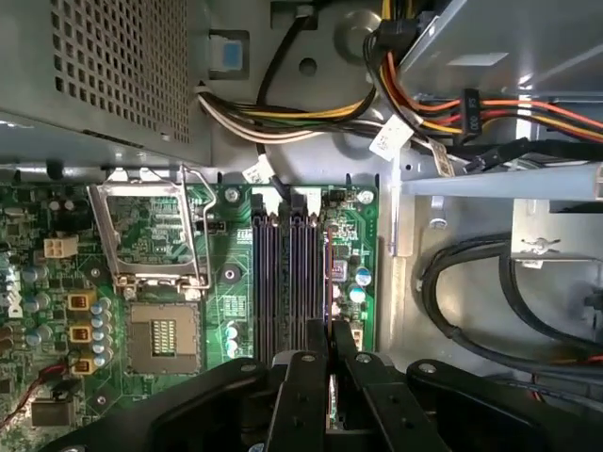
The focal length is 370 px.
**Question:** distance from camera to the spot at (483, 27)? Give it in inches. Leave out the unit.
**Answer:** 4.4

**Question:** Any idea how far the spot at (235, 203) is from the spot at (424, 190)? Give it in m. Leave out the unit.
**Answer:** 0.097

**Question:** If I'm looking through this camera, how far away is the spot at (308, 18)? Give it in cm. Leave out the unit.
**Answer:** 19.8

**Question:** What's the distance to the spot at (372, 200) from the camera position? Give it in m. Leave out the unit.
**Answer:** 0.201

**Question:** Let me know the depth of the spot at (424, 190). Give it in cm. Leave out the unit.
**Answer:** 16.6

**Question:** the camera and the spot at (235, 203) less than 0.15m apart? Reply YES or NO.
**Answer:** NO

